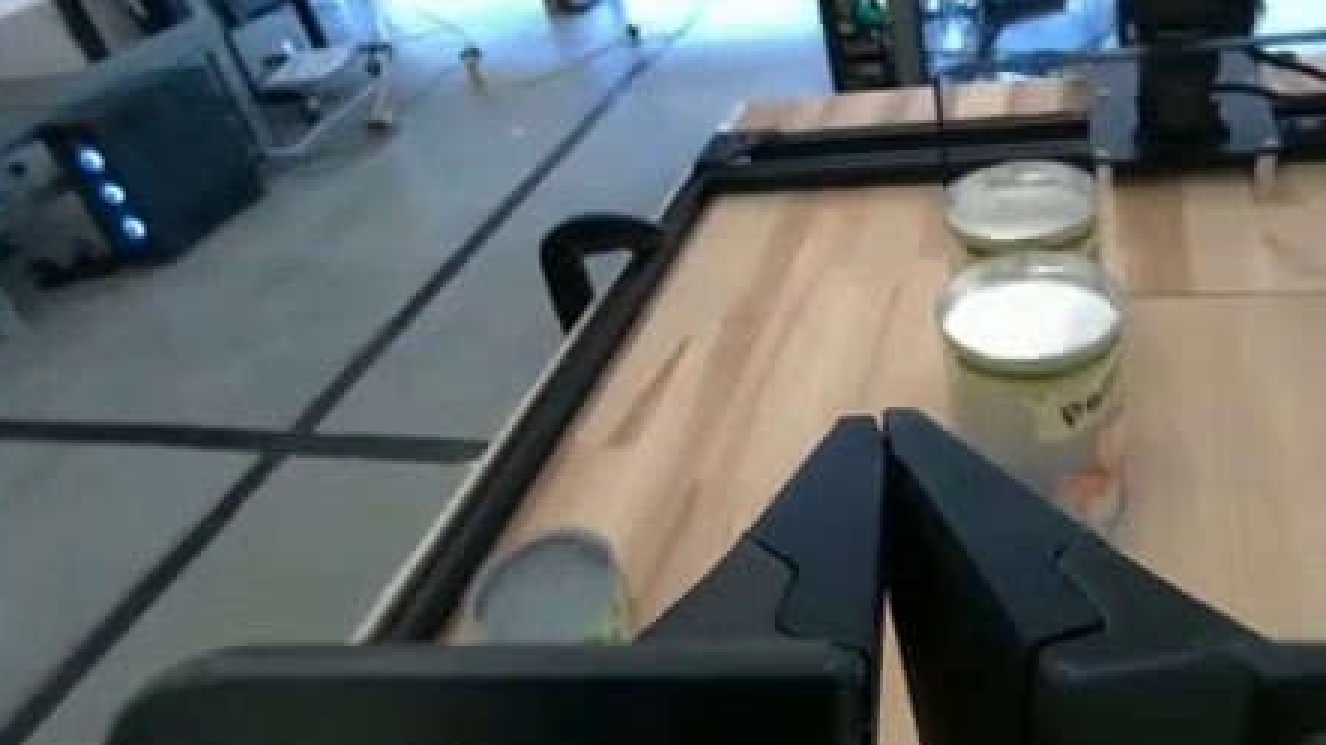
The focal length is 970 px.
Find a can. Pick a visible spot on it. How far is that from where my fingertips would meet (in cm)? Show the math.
Where the fingertips would meet: pixel (874, 455), depth ≈ 11.0 cm
Can: pixel (1031, 306), depth ≈ 35.5 cm
Forward = object depth − fingertip depth = 35.5 − 11.0 = 24.5 cm
Right of the fingertips ≈ 8.0 cm
Down from the fingertips ≈ -1.1 cm
Straight-line distance = √(forward² + right² + down²) = √(24.5² + 8.0² + (-1.1)²) = 25.8 cm
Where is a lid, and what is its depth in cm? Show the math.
Location: (1019, 201)
Opposite edges: (947, 204), (1094, 204)
Size in the image = 1094 − 947 = 147 px
Real size ≈ 6.1 cm
Distance = focal length × real size ÷ size in the image = 970 × 6.1 ÷ 147 = 40.3 cm
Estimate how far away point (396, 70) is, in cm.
399.4
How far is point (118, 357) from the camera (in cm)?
245.1
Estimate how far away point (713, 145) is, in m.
0.840
